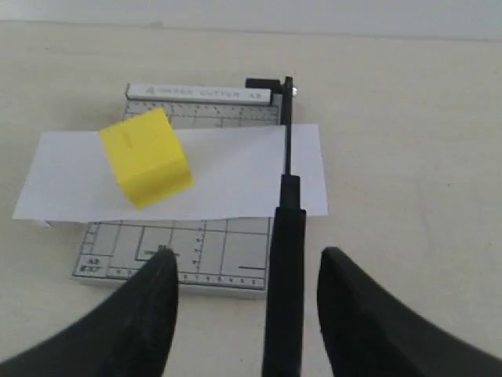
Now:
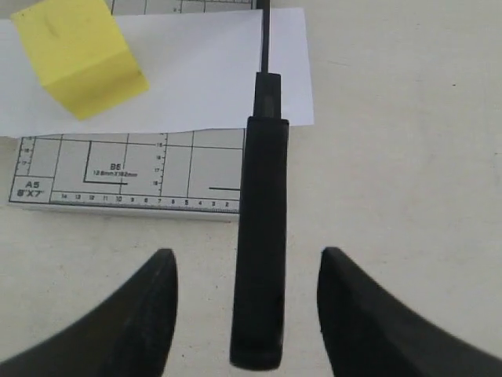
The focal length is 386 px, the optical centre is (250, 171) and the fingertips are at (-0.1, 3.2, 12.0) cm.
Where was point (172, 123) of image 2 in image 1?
[211, 212]
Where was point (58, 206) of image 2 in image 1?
[112, 280]
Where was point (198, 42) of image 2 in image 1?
[234, 149]
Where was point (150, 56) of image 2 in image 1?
[196, 160]
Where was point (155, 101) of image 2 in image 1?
[198, 195]
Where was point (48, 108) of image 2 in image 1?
[112, 200]
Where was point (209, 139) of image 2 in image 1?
[240, 226]
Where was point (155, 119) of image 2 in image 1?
[198, 209]
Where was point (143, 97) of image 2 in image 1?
[188, 192]
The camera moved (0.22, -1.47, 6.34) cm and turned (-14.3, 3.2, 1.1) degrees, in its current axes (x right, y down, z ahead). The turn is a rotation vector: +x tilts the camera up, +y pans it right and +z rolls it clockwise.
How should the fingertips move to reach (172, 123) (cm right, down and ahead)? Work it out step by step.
Same point in image 1: (211, 212)
Lens distortion: small, but the parallax is too slight for a reliable depth
Depth by eye ~ 30.4 cm
Right of the camera = (x - centre x) * depth / focal length = (172 - 250) * 30.4 / 386 = -6.1 cm
Down from the camera = (y - centre y) * depth / focal length = (123 - 171) * 30.4 / 386 = -3.8 cm
From the fingertips = (right, down, depth) - fingertips = (-6.1, -3.8, 30.4) - (-0.1, 3.2, 12.0) = (-6.0, -7.0, 18.4) cm
Between the fingers? no
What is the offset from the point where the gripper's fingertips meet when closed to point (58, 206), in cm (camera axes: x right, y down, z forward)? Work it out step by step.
Same point in image 1: (112, 280)
Lens distortion: small
Without the rotation = (112, 280) rotated by (14.3, -3.2, -1.1) degrees = (94, 185)
Disparity in x = 94 - 58 = 36 px
Pixels from centre = 94 - 250 = -156 px
Depth = (focal length * move right - pixels from centre * move ahead) / disparity = (386 * 0.22 - (-156) * 6.34) / 36 = (84.92 - (-989.04)) / 36 = 1073.96 / 36 = 29.8 cm
Right of the camera ~ -14.6 cm
Down from the camera ~ 2.6 cm
From the fingertips = (right, down, depth) - fingertips = (-14.6, 2.6, 29.8) - (-0.1, 3.2, 12.0) = (-14.5, -0.6, 17.8) cm
Between the fingers? no
